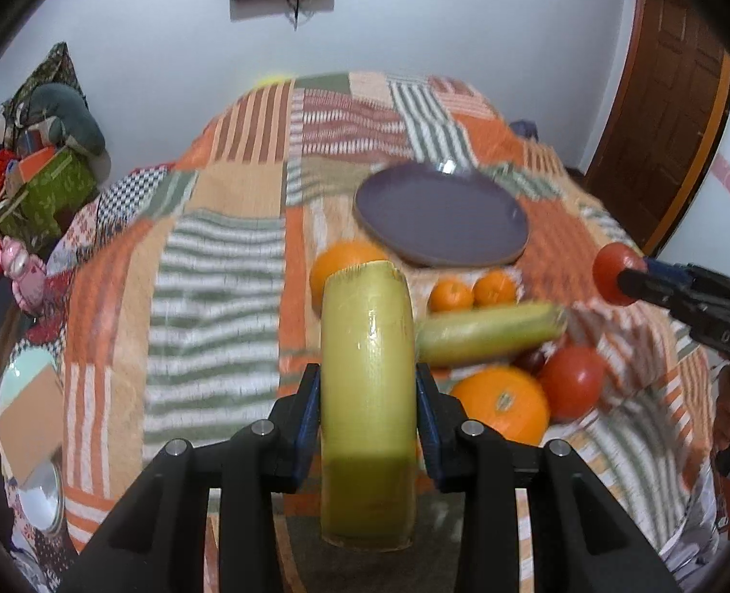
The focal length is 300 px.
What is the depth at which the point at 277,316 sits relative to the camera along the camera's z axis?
223mm

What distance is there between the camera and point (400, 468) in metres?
0.083

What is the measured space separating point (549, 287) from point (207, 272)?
315 mm

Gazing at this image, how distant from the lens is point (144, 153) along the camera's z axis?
3.245ft

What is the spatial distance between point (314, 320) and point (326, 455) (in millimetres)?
141

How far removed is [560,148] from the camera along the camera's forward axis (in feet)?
5.105

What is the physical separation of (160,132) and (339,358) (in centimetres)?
146.9

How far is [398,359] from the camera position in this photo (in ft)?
0.327

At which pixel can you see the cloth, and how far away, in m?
(214, 284), 0.237 m

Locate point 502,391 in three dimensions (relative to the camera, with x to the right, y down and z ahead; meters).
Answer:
(0.073, 0.051, 0.139)

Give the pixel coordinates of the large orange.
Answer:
(342,265)

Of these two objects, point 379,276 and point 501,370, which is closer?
point 379,276

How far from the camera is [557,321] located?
0.568 ft

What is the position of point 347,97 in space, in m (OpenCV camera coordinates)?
(-0.034, -0.362, 0.452)

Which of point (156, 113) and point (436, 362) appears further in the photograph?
point (156, 113)

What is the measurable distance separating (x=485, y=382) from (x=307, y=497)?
4.62 inches

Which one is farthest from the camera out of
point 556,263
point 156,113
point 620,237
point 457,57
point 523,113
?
point 523,113

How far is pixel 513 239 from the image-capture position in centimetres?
27.7

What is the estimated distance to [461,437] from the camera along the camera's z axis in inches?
2.81
